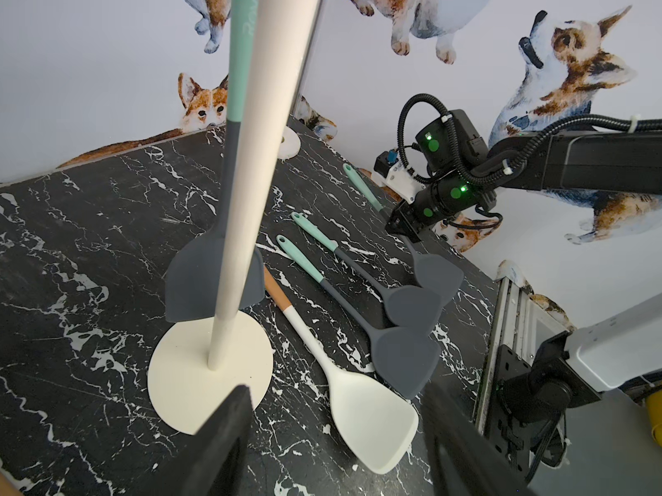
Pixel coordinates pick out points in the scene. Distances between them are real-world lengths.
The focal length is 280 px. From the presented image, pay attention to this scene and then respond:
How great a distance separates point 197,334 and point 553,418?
51.3cm

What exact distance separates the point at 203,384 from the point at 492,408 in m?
0.430

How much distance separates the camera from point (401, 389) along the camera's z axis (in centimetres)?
38.3

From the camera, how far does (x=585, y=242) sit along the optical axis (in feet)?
1.825

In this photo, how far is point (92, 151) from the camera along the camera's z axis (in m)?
0.461

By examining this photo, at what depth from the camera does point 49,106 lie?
38.2 centimetres

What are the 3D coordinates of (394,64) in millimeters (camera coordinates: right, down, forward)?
(142, -382, 603)

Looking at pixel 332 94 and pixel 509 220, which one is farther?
pixel 332 94

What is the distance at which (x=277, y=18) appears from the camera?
0.092m

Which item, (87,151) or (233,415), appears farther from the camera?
(87,151)

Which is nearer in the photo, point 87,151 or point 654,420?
point 87,151

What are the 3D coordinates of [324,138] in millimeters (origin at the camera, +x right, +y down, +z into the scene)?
(-18, -295, 792)

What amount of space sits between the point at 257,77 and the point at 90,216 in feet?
1.369

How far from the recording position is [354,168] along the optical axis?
2.341 feet

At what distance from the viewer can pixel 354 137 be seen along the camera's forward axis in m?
0.738

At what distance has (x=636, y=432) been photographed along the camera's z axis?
0.539 metres

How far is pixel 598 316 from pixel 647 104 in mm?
416

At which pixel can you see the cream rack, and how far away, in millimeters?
(247, 172), 132 millimeters
